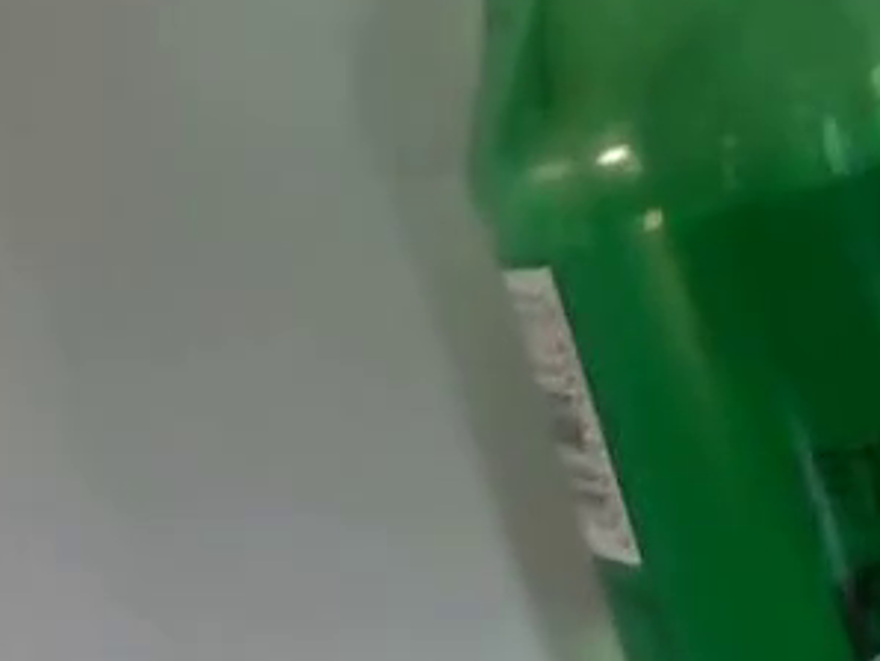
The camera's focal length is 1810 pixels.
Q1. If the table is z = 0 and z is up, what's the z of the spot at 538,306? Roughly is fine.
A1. Measured up from the table, the spot at 538,306 is at 4 cm.

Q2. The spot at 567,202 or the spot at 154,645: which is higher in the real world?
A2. The one that's higher is the spot at 567,202.

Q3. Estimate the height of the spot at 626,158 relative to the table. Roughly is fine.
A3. The spot at 626,158 is 5 cm above the table.

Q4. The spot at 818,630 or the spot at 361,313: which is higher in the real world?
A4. The one that's higher is the spot at 818,630.

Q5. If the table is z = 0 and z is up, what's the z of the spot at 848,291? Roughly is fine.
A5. Measured up from the table, the spot at 848,291 is at 6 cm.

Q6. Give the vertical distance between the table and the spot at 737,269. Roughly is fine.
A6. Measured up from the table, the spot at 737,269 is at 6 cm.

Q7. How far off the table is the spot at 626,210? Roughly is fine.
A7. Relative to the table, the height of the spot at 626,210 is 5 cm.

